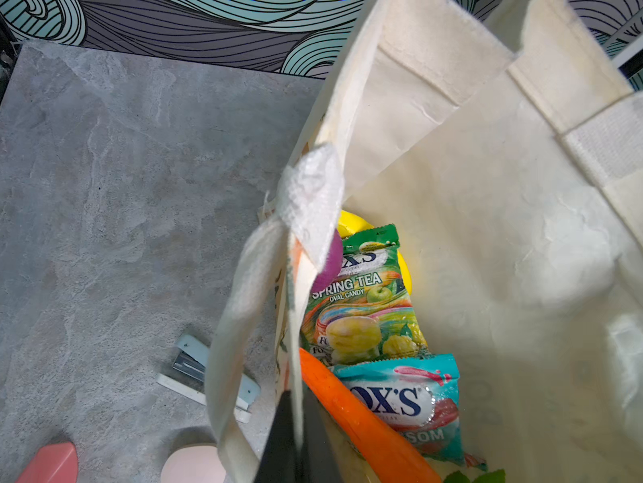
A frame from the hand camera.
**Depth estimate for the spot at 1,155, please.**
30.7 cm

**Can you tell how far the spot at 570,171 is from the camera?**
18.0 cm

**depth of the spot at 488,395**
26.1 cm

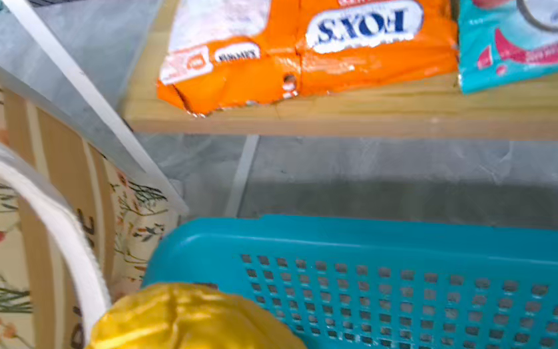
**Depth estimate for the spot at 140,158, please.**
25.8 cm

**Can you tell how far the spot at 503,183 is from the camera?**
34.6 cm

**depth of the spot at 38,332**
18.9 cm

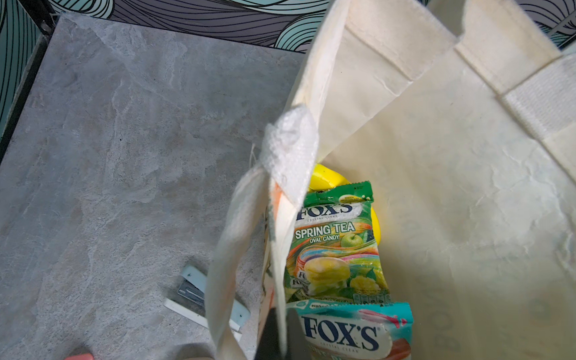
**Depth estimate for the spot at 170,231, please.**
31.3 cm

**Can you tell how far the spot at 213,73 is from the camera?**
44.5 cm

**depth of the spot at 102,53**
39.7 cm

